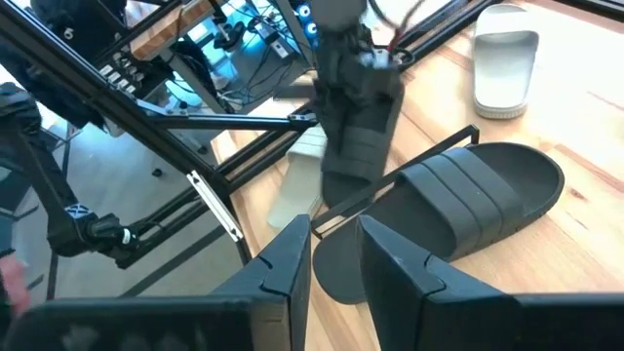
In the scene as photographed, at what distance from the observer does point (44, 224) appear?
249.7cm

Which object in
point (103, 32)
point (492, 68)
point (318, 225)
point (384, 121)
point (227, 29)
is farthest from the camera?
point (227, 29)

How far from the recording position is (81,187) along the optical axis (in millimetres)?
2530

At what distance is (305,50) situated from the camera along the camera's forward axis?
1752 millimetres

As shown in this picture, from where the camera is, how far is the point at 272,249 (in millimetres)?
77

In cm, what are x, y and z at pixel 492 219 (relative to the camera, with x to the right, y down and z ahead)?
(15.1, 3.8, 25.9)

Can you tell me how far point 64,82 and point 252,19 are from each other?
2067 mm

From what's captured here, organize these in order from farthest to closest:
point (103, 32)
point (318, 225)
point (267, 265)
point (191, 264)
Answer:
point (191, 264), point (103, 32), point (318, 225), point (267, 265)

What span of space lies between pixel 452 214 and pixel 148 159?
2.46m

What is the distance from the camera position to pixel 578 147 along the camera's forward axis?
0.44m

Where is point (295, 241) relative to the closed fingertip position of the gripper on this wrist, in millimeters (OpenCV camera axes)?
(-14, -1, -28)

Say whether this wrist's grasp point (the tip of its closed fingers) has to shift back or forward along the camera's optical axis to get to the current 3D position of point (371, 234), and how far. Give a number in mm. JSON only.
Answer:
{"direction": "back", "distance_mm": 19}

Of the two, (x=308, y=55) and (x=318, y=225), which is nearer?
(x=318, y=225)

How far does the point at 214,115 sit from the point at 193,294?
131.8cm

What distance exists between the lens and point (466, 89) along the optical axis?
1.854 feet

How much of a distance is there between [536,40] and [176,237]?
1837 mm

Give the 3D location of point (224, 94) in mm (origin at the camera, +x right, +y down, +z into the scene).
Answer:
(-565, -534, 2125)

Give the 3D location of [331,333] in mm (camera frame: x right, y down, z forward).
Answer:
(32, 225, 444)

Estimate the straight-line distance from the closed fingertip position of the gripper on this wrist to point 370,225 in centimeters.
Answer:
1.3

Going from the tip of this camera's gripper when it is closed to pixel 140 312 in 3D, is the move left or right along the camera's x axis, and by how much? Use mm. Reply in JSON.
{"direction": "left", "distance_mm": 28}

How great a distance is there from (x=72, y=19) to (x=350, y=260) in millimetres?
1694

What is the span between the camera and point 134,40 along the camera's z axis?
4.505 ft

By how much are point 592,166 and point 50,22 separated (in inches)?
75.15

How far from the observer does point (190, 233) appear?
1801 mm

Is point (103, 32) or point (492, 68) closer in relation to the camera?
point (492, 68)

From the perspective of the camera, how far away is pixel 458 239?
0.838 ft

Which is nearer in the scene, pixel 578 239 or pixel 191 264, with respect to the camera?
pixel 578 239
